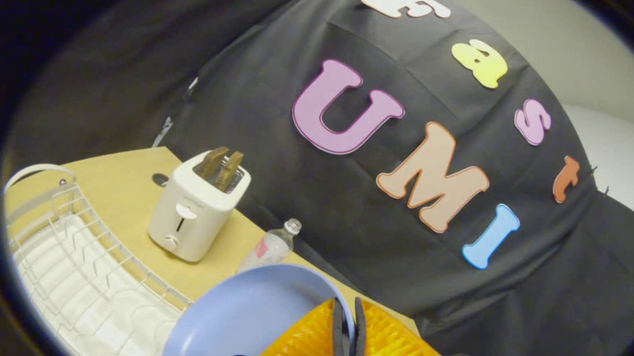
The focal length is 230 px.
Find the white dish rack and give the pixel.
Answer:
[83,263]

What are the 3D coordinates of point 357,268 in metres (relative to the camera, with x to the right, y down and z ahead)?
(0.139, 0.373, 0.770)

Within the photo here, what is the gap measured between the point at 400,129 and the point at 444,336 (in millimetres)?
1103

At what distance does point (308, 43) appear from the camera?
719 millimetres

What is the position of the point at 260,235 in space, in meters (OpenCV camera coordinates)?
(-0.166, 0.182, 0.636)

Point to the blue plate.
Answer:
[233, 342]

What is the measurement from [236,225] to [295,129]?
15.29 inches

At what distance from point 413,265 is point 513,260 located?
0.482m

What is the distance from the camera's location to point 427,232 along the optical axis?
0.731 meters

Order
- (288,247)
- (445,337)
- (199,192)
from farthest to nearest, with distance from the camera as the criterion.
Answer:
1. (445,337)
2. (288,247)
3. (199,192)

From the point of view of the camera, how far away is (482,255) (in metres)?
0.706

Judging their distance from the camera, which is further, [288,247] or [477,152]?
[477,152]

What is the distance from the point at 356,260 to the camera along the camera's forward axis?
76.8 cm

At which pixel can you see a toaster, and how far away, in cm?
[194, 210], 34.7 cm

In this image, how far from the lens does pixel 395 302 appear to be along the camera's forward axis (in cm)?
73.5

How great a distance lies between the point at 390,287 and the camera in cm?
75.6

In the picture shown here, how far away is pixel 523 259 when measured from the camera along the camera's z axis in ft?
2.123

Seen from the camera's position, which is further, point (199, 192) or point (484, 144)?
point (484, 144)

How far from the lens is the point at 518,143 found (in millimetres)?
664

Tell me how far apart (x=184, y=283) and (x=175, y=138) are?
0.692 meters
